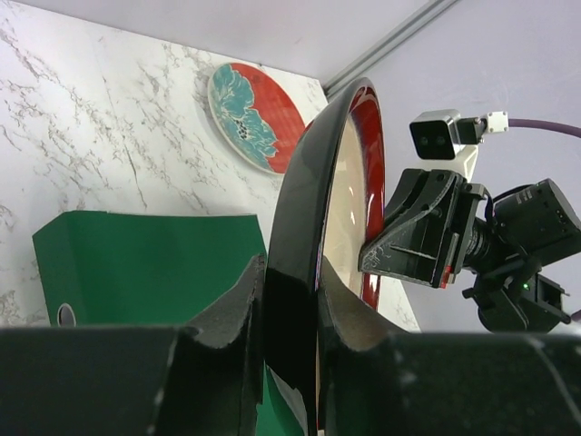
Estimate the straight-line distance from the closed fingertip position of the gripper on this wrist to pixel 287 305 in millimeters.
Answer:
36

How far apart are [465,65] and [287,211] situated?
29.29 inches

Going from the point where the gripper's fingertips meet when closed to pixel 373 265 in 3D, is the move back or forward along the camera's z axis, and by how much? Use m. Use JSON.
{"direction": "forward", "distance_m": 0.124}

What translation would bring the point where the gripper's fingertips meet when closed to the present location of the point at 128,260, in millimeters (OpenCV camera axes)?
(-154, 20, 180)

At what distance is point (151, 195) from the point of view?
1.461 feet

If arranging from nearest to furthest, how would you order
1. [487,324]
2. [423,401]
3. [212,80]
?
[423,401] → [487,324] → [212,80]

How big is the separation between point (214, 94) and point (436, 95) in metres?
0.47

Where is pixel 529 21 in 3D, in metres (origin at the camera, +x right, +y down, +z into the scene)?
(0.420, -0.355, 0.632)

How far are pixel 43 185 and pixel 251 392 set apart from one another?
1.250ft

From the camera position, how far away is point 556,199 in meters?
0.32

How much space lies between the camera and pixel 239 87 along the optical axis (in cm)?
61.4

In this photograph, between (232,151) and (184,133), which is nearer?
(184,133)

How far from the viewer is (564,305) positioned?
0.36 m

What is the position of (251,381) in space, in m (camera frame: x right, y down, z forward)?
(-0.011, 0.041, 0.089)

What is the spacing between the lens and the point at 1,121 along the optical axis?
0.36 m

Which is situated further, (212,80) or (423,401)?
(212,80)

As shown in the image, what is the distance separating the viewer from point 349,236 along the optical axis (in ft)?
0.82

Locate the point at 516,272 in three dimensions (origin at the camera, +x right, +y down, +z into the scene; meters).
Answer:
(0.215, 0.053, 0.343)

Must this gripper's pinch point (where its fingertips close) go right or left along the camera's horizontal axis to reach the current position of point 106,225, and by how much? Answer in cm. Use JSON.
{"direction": "left", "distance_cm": 17.0}

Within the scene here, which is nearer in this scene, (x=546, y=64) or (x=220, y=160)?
(x=220, y=160)

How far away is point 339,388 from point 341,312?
0.075ft

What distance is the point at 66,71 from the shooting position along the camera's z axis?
0.42m

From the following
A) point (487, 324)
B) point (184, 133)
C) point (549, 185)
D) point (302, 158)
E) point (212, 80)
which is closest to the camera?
point (302, 158)

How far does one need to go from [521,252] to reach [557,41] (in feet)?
1.63

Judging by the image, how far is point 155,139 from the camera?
47.9 cm

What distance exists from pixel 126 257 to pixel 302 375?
271mm

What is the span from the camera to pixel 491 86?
68.6cm
